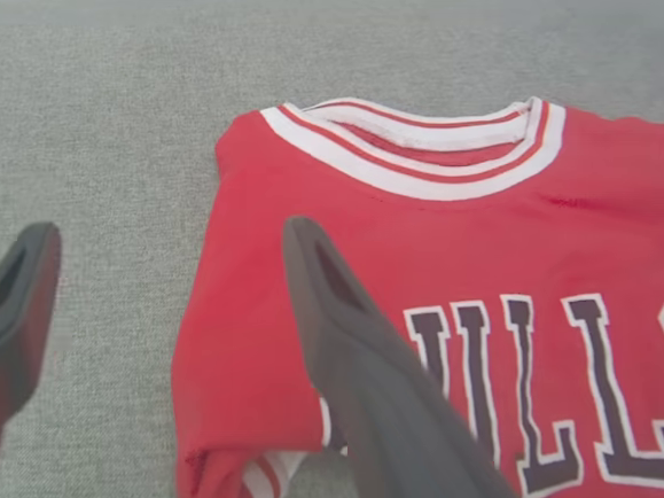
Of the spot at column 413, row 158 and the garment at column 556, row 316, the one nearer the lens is the garment at column 556, row 316.
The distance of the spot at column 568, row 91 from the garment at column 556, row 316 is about 185 millimeters.
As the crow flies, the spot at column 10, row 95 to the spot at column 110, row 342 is 169 millimeters.
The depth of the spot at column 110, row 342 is 203 millimeters.
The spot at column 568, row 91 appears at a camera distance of 353 millimeters.
